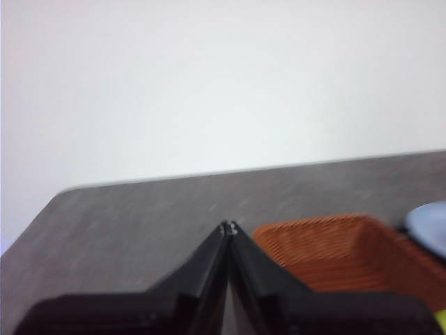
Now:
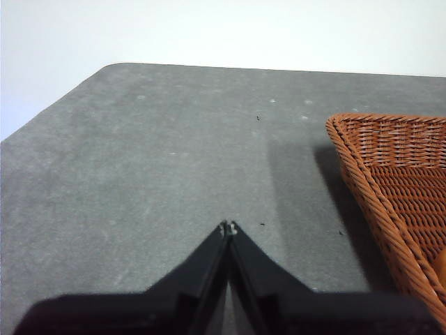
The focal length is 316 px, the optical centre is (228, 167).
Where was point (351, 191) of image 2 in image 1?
hidden
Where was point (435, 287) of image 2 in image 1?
out of view
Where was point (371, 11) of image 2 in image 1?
[280, 121]
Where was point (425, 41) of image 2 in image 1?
[326, 136]
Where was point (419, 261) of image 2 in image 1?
out of view
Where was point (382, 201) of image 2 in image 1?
hidden
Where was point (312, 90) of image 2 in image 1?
[245, 190]
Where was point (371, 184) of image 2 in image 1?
hidden
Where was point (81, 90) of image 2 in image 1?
[36, 225]
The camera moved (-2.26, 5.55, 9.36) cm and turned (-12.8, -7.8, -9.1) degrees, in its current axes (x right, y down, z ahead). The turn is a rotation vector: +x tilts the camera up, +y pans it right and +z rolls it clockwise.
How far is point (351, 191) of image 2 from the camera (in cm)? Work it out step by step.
Same point in image 1: hidden, so can't triangulate
Depth ~ 33.8 cm
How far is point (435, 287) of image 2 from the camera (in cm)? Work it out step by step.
Same point in image 1: out of view, so can't triangulate
Depth ~ 18.1 cm
